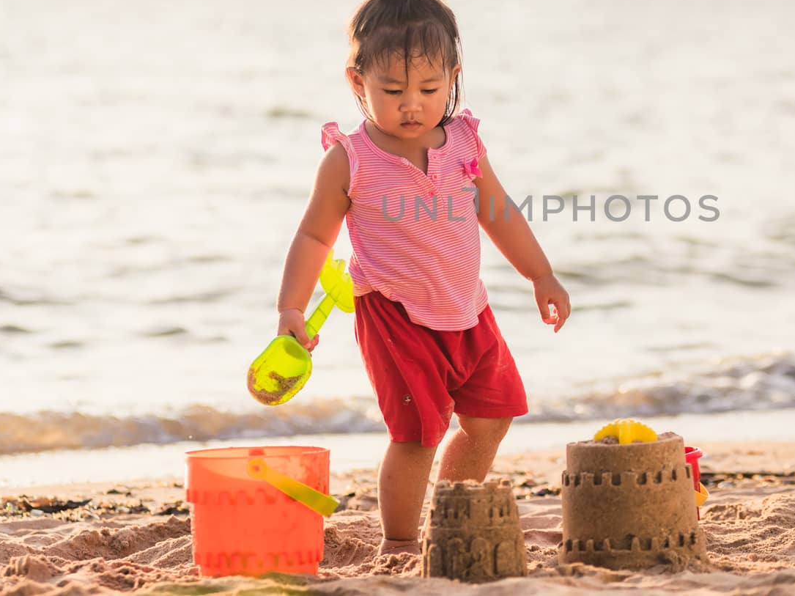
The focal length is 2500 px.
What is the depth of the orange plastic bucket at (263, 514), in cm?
554.7
